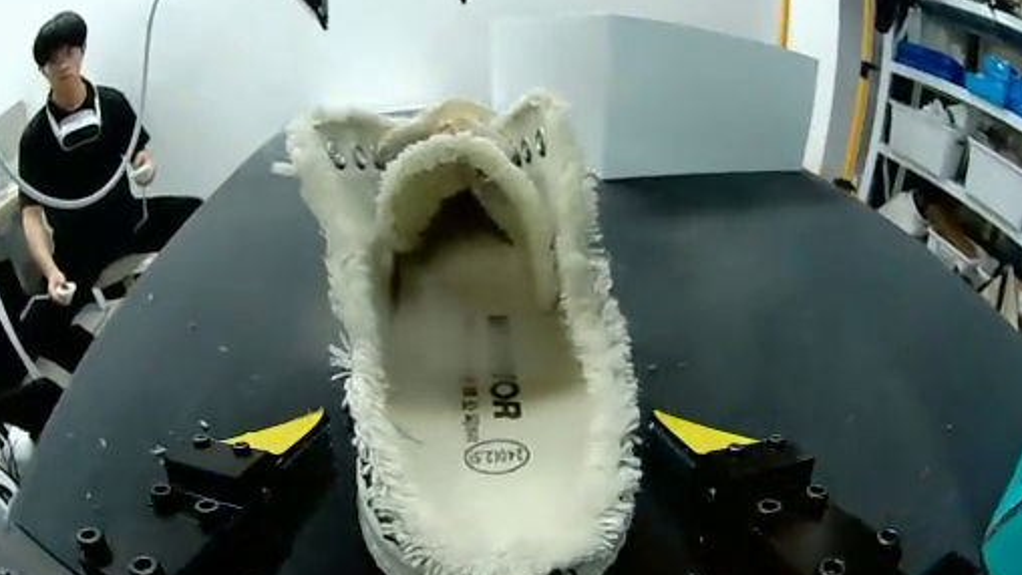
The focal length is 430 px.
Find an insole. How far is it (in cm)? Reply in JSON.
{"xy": [487, 403], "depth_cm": 12.6}
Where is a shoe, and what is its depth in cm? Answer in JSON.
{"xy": [483, 352], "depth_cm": 14.5}
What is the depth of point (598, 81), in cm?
31.6
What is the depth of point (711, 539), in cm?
6.5
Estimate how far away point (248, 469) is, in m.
0.06
